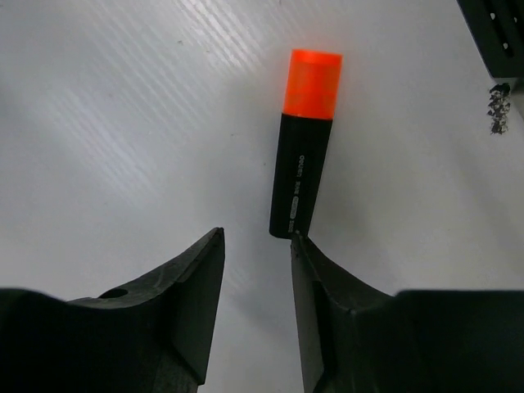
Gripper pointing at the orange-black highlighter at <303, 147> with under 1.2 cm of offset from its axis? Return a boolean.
false
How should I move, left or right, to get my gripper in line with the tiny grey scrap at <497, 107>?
right
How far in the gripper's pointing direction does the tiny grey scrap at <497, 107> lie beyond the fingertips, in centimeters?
roughly 7.3 cm
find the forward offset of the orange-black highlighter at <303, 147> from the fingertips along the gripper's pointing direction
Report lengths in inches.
roughly 1.8 in
